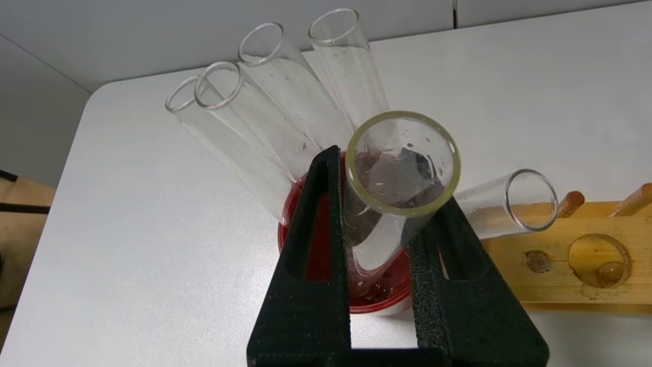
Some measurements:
distance camera to the spot at (560, 224) (cm): 16
distance camera to the spot at (114, 282) (cm): 34
farther item, the spot at (165, 31) vs the spot at (502, 290): spot at (165, 31)
